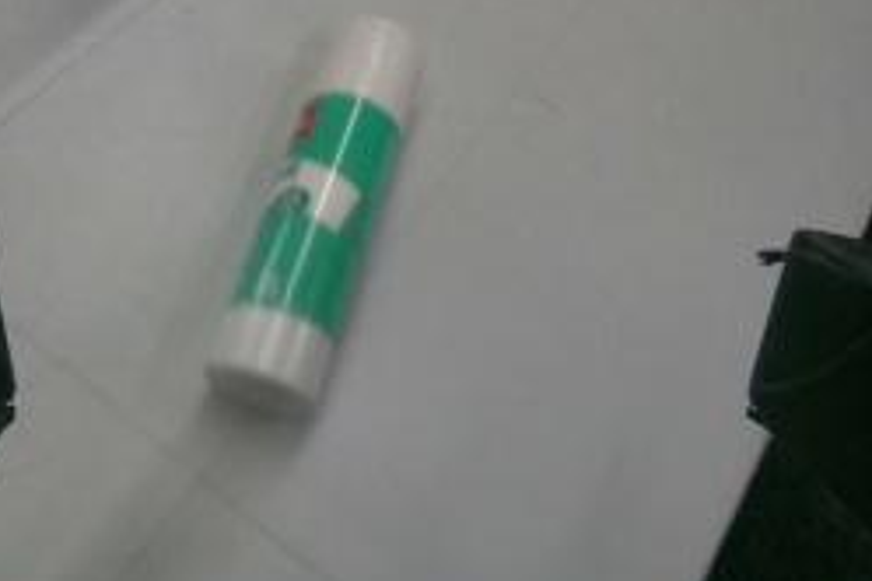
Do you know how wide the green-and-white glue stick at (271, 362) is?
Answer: Just about 22 millimetres.
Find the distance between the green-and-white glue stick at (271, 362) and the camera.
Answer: 151 millimetres.
